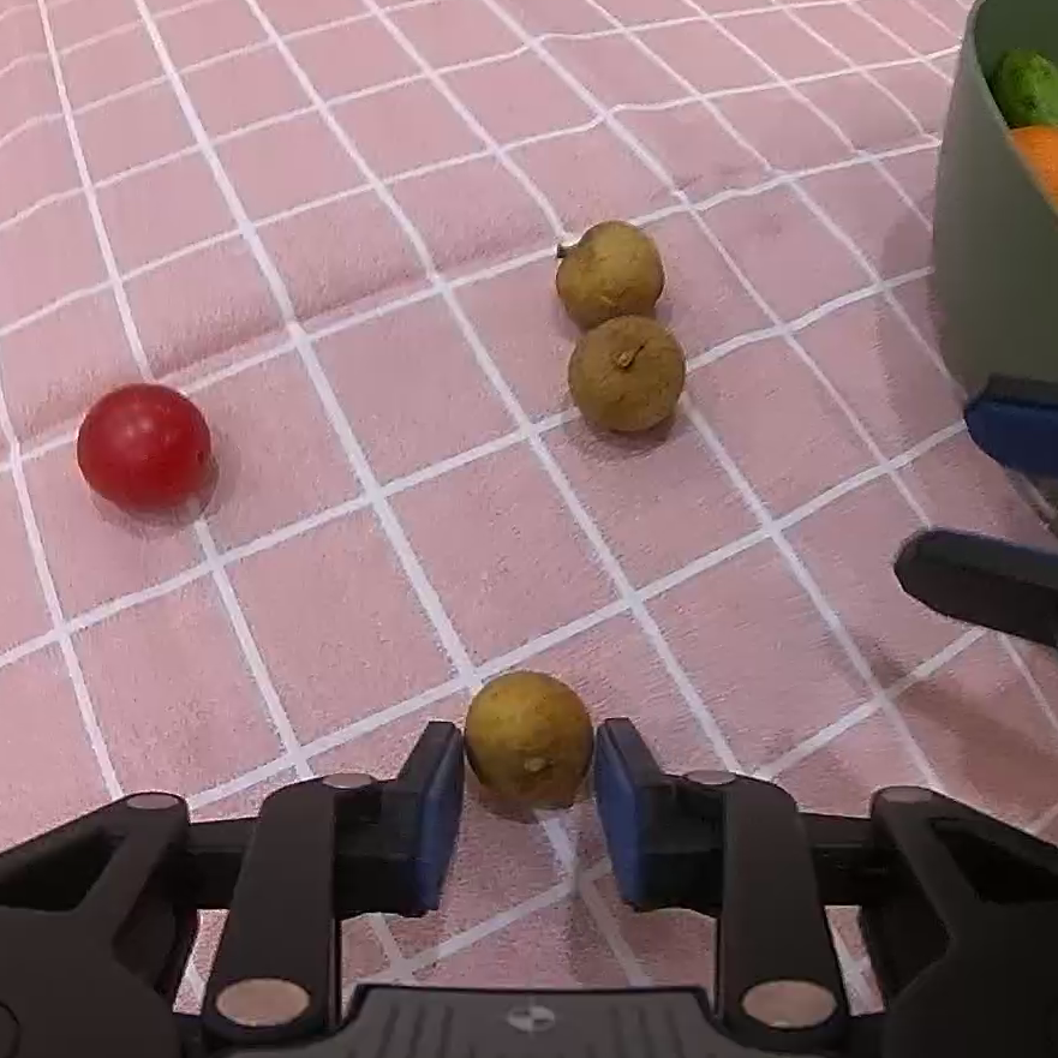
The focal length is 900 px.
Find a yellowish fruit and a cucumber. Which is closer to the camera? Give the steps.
Yellowish fruit: pixel (527, 727), depth ~ 15.5 cm
Cucumber: pixel (1028, 88), depth ~ 20.4 cm
Compare the depths: 15.5 < 20.4
Closer: yellowish fruit
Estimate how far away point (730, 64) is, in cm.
28.2
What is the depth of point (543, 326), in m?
0.220
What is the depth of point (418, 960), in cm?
15.4
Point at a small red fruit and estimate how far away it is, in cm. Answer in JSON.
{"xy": [141, 440], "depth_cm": 17.6}
